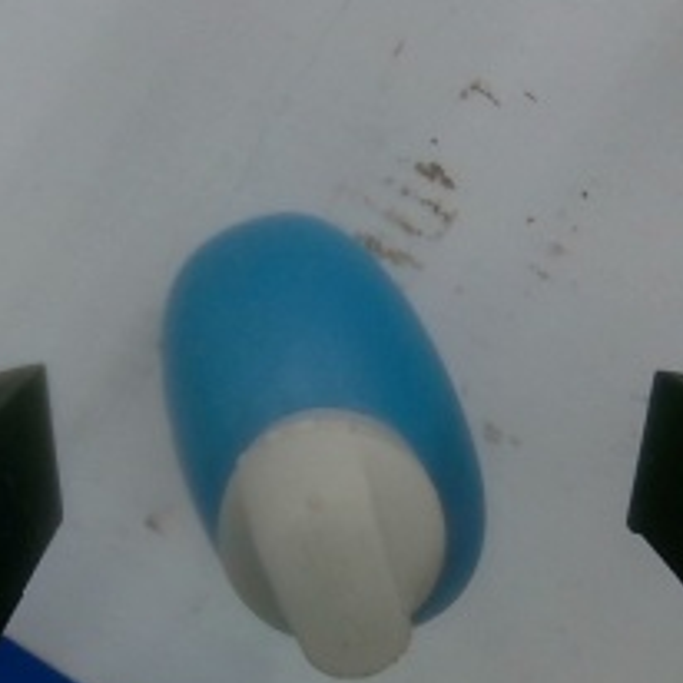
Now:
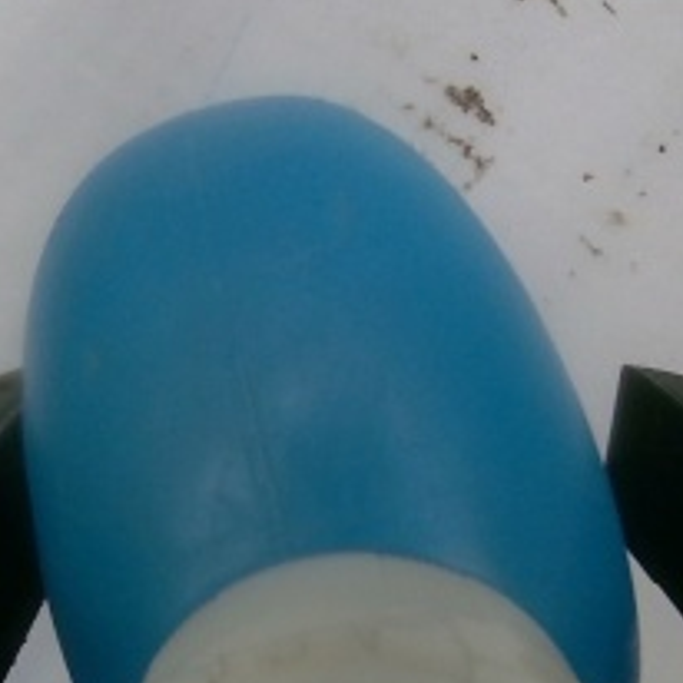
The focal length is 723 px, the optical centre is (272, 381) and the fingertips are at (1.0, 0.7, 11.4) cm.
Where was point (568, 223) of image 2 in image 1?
[520, 256]
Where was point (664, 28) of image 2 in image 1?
[575, 107]
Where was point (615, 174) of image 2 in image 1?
[551, 216]
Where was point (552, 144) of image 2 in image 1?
[500, 198]
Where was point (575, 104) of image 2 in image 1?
[514, 168]
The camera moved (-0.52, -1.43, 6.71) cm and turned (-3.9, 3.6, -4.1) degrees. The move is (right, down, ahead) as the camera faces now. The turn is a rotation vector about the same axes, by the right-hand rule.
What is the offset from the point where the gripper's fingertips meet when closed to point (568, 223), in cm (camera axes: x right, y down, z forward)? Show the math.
Same point in image 1: (520, 256)
Lens distortion: small
With the camera's turn undone = (520, 256) rotated by (3.9, -3.6, 4.1) degrees = (483, 224)
Parallax in x = 483 − 568 = -85 px
Pixels from centre = 483 − 272 = 211 px
Depth = (focal length × move right − pixels from centre × move ahead) ÷ parallax = (723 × (-0.52) − 211 × 6.71) ÷ (-85) = (-375.96 − 1415.81) ÷ (-85) = -1791.77 ÷ (-85) = 21.1 cm
Right of the camera = (x − centre x) × depth ÷ focal length = (568 − 272) × 21.1 ÷ 723 = 8.6 cm
Down from the camera = (y − centre y) × depth ÷ focal length = (223 − 381) × 21.1 ÷ 723 = -4.6 cm
From the fingertips = (right, down, depth) − fingertips = (8.6, -4.6, 21.1) − (1.0, 0.7, 11.4) = (7.6, -5.3, 9.7) cm
Between the fingers? no
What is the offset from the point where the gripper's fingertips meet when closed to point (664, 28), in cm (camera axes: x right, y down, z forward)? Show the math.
Same point in image 1: (575, 107)
Lens distortion: small
With the camera's turn undone = (575, 107) rotated by (3.9, -3.6, 4.1) degrees = (551, 78)
Parallax in x = 551 − 664 = -113 px
Pixels from centre = 551 − 272 = 279 px
Depth = (focal length × move right − pixels from centre × move ahead) ÷ parallax = (723 × (-0.52) − 279 × 6.71) ÷ (-113) = (-375.96 − 1872.09) ÷ (-113) = -2248.05 ÷ (-113) = 19.9 cm
Right of the camera ≈ 10.9 cm
Down from the camera ≈ -9.9 cm
From the fingertips = (right, down, depth) − fingertips = (10.9, -9.9, 19.9) − (1.0, 0.7, 11.4) = (9.9, -10.6, 8.5) cm
Between the fingers? no
